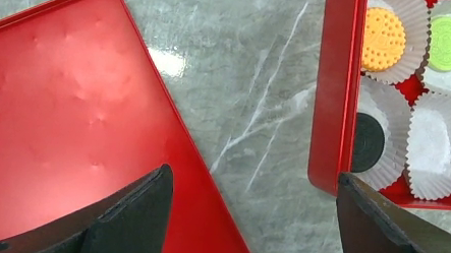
Input: If you cut the photo vertically between the black disc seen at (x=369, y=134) and the red lid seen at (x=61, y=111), would the red lid be on the right-hand piece?
Output: No
Input: Moving the black disc the greatest distance sideways to touch a side border, which border, right or left, would it touch?
Output: Left
Input: If the camera pans steadily, which direction, right or left, keeps the red lid in view the longest?
Output: Left
